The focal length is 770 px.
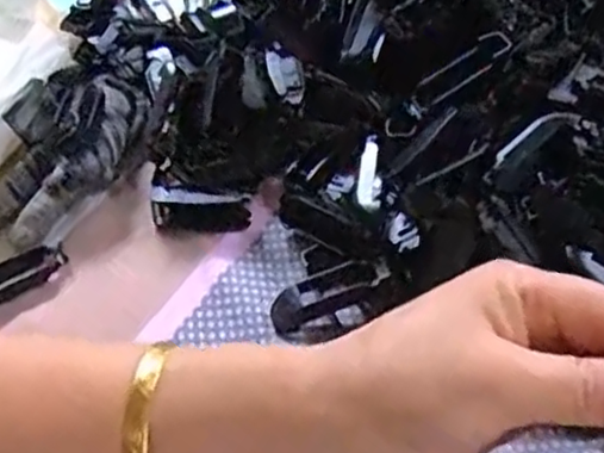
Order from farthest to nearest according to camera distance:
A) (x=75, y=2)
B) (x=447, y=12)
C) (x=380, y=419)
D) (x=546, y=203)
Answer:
(x=75, y=2), (x=447, y=12), (x=546, y=203), (x=380, y=419)

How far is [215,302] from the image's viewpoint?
358 millimetres

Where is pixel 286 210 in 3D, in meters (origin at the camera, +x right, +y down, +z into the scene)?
(-0.008, -0.008, 0.386)

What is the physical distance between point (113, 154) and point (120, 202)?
0.025 metres

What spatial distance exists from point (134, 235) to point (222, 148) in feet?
0.207

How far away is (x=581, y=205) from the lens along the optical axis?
330 mm

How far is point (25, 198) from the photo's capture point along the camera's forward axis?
395mm

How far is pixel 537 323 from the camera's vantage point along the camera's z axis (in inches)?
9.32

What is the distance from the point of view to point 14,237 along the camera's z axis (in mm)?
381

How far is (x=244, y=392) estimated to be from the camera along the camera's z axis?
0.800 ft

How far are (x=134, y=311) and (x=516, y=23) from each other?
232mm

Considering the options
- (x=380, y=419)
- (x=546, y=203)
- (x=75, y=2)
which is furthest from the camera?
(x=75, y=2)

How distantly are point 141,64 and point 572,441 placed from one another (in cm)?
29.7

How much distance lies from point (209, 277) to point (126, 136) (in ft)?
0.318

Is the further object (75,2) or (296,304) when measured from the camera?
(75,2)

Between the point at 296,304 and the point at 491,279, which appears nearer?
the point at 491,279

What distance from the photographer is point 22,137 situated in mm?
405

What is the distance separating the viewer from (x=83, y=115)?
1.303ft

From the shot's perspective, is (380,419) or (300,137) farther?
(300,137)

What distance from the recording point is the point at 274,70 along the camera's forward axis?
0.405 m

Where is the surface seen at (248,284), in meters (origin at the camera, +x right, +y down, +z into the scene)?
(-0.025, 0.027, 0.365)

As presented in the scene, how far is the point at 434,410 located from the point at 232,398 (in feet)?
0.208

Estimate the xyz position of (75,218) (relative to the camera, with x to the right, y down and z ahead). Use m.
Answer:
(-0.114, -0.004, 0.391)
